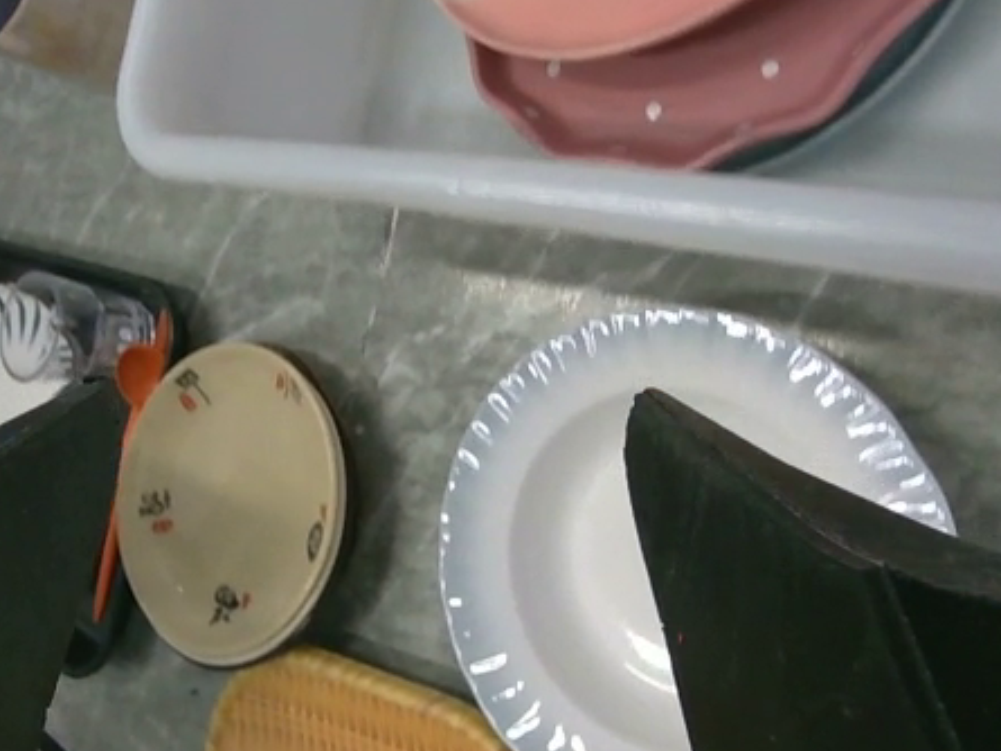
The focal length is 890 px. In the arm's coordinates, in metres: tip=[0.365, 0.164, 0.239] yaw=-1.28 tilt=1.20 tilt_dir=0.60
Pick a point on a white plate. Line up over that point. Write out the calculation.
White plate: at (552, 619)
Going straight down, the gripper lands at: (768, 456)
Error right in the image ~ -0.081 m
Error up in the image ~ -0.060 m
Image right, in the arm's axes = (cos(yaw), sin(yaw)) = (cos(-1.28), sin(-1.28)) = (0.287, -0.958)
Image up, in the arm's axes = (-sin(yaw), cos(yaw)) = (0.958, 0.287)
Move = error right * image right + error up * image up = -0.081 * (0.287, -0.958) + (-0.060) * (0.958, 0.287) = (-0.081, 0.060) m
Target = tip + move = (0.365, 0.164) + (-0.081, 0.060) = (0.284, 0.224) m
Distance to move = sqrt((-0.081)**2 + 0.060**2) = 0.101 m
Lined up to begin with (within 0.02 m)? 0.101 >= 0.02, so no
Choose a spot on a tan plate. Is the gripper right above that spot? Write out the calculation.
Tan plate: at (232, 471)
Going straight down, the gripper lands at: (768, 456)
Error right in the image ~ -0.262 m
Error up in the image ~ -0.002 m
Image right, in the arm's axes = (cos(yaw), sin(yaw)) = (cos(-1.28), sin(-1.28)) = (0.287, -0.958)
Image up, in the arm's axes = (-sin(yaw), cos(yaw)) = (0.958, 0.287)
Move = error right * image right + error up * image up = -0.262 * (0.287, -0.958) + (-0.002) * (0.958, 0.287) = (-0.077, 0.250) m
Target = tip + move = (0.365, 0.164) + (-0.077, 0.250) = (0.288, 0.414) m
Distance to move = sqrt((-0.077)**2 + 0.250**2) = 0.262 m
Lined up (within 0.02 m)? 0.262 >= 0.02, so no
